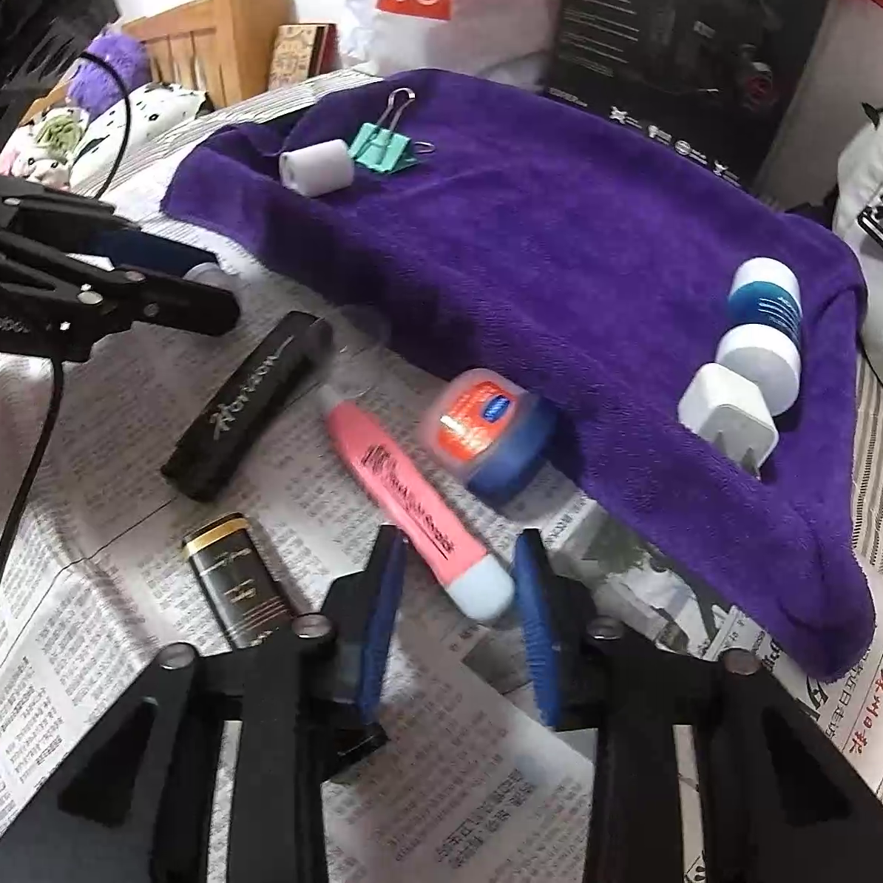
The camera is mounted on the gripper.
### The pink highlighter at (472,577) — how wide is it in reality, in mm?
15 mm

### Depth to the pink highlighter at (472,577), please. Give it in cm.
11.5 cm

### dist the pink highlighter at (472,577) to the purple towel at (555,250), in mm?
155 mm

